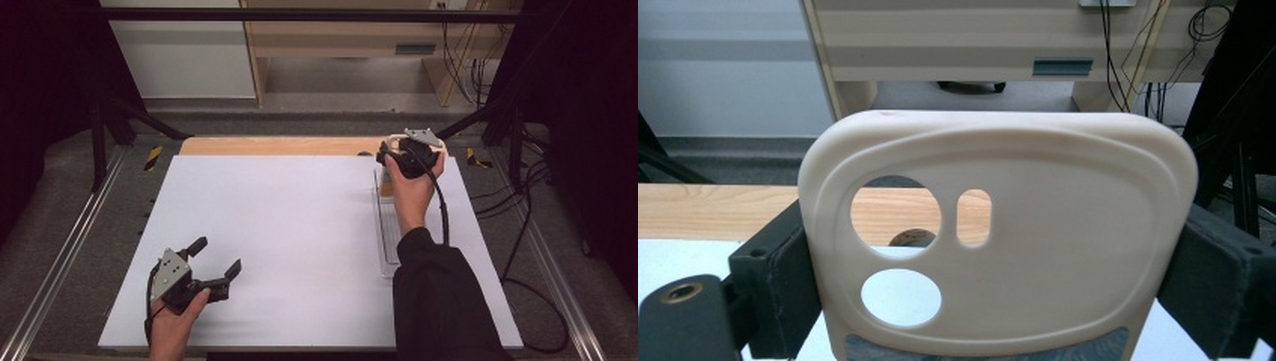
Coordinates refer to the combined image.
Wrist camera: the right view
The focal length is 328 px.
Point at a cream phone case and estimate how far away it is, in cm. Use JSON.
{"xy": [1058, 226], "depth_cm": 6.9}
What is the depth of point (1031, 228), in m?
0.069
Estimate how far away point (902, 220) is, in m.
0.307
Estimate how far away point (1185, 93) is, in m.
1.346
